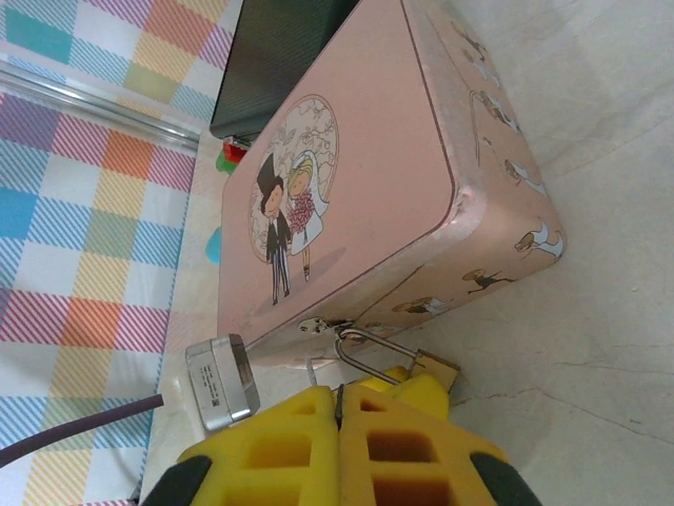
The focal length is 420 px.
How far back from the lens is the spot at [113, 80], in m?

0.767 m

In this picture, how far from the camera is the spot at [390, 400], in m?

0.081 m

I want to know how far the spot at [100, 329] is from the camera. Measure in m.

0.774 m

